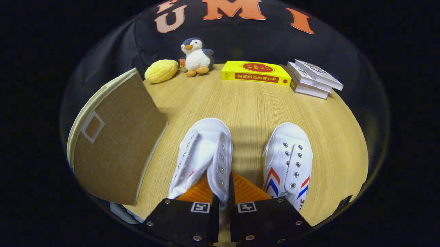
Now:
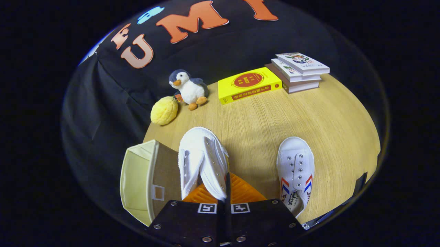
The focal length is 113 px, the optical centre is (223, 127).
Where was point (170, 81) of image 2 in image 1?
[183, 44]
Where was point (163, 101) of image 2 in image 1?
[165, 60]
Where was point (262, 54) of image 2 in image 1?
[281, 56]
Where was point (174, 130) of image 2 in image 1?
[160, 89]
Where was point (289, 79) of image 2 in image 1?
[300, 80]
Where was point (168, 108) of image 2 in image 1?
[167, 68]
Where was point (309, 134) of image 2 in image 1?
[307, 132]
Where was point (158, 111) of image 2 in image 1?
[156, 67]
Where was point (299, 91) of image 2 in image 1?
[305, 94]
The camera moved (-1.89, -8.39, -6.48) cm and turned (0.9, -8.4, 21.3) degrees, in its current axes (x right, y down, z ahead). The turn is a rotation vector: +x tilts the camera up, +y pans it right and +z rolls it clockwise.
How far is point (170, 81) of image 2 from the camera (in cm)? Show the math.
Match in image 1: (183, 44)
Lens distortion: too large to triangulate
Depth by eye ≈ 42.6 cm
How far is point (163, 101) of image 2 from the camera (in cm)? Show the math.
Match in image 1: (165, 60)
Lens distortion: too large to triangulate
Depth by eye ≈ 49.0 cm
